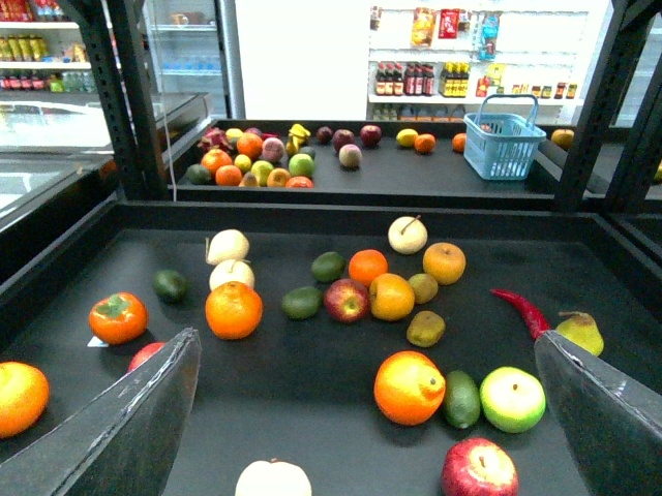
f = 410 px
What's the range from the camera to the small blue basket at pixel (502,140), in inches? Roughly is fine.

Approximately 52 inches.

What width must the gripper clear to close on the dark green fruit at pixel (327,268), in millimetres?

Approximately 69 millimetres.

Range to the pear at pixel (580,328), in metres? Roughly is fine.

Approximately 0.63 metres.

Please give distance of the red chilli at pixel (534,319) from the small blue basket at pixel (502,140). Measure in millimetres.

Approximately 795 millimetres.

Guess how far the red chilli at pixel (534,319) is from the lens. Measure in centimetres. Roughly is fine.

Approximately 71 centimetres.

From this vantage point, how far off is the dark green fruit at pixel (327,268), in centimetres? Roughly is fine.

Approximately 84 centimetres.

